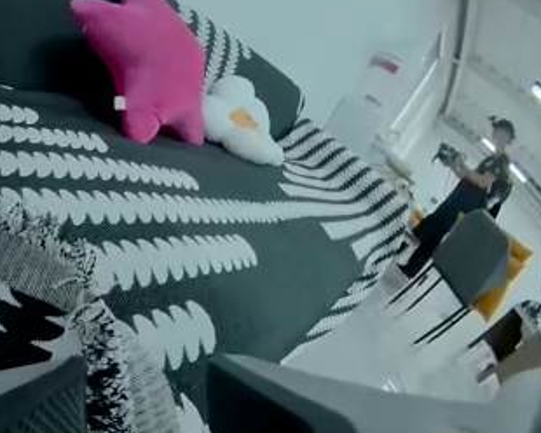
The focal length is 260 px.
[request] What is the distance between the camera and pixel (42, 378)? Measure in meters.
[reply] About 0.057 meters from the camera.
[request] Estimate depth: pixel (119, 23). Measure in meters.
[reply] It's 0.316 meters away.
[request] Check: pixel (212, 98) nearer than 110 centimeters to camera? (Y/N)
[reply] Y
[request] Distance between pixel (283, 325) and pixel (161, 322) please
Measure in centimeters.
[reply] About 16.5 centimeters, straight-line.
